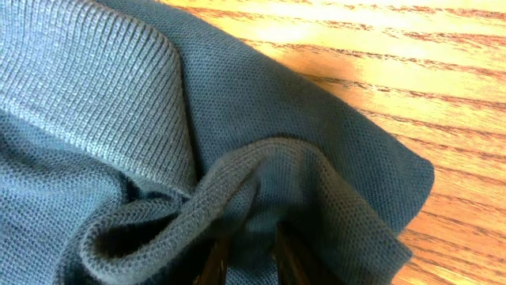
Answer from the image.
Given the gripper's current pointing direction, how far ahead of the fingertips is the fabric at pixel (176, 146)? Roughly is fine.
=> Approx. 5 millimetres.
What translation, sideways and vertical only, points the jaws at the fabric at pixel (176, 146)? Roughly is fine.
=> Translate 24 millimetres to the left and 34 millimetres up.
